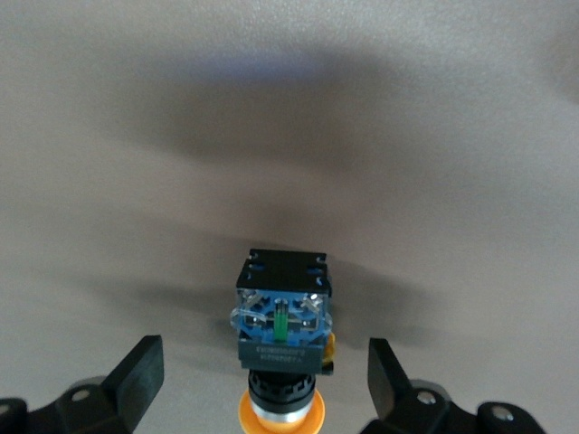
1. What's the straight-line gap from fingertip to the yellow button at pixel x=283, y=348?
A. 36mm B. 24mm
A. 36mm
